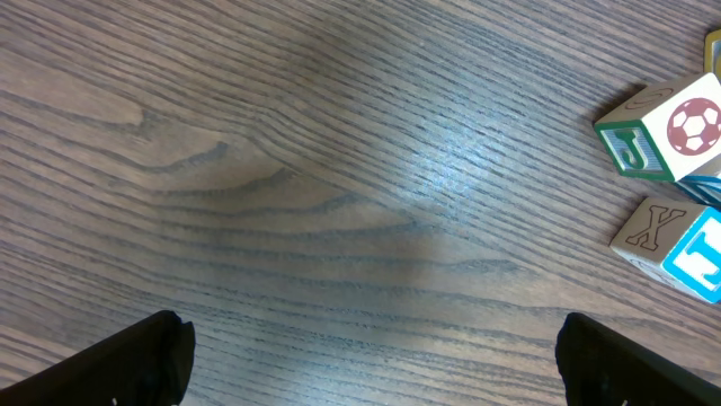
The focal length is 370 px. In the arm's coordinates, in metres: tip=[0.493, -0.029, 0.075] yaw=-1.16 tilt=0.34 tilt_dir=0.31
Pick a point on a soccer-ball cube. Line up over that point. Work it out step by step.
Soccer-ball cube: at (665, 134)
Where the gripper would land: (354, 255)
Offset right in the picture ≈ 0.118 m
Offset up in the picture ≈ 0.056 m
Picture right, in the arm's axes = (cos(yaw), sin(yaw)) = (cos(-1.16), sin(-1.16)) = (0.399, -0.917)
Picture up, in the arm's axes = (-sin(yaw), cos(yaw)) = (0.917, 0.399)
Move = offset right · picture right + offset up · picture up = 0.118 · (0.399, -0.917) + 0.056 · (0.917, 0.399) = (0.098, -0.086) m
New position = tip + move = (0.493, -0.029) + (0.098, -0.086) = (0.591, -0.115) m
Distance to move = √(0.098² + (-0.086)²) = 0.130 m
Lined up to begin with (within 0.02 m)? 0.130 ≥ 0.02, so no
